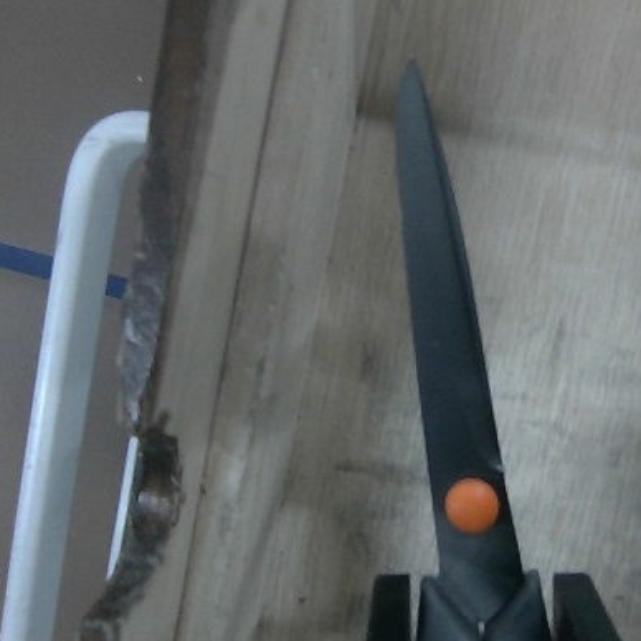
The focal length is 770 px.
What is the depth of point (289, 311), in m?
0.186
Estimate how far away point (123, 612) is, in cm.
15.6
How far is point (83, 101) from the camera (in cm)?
30.7
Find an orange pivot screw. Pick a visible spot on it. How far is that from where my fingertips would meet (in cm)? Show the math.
Where the fingertips would meet: at (482, 618), depth: about 16.0 cm
Orange pivot screw: at (473, 506), depth: about 14.3 cm
Forward = object depth - fingertip depth = 14.3 - 16.0 = -1.7 cm
Right of the fingertips: about -0.3 cm
Down from the fingertips: about -2.7 cm
Straight-line distance = sqrt(forward^2 + right^2 + down^2) = sqrt((-1.7)^2 + (-0.3)^2 + (-2.7)^2) = 3.2 cm
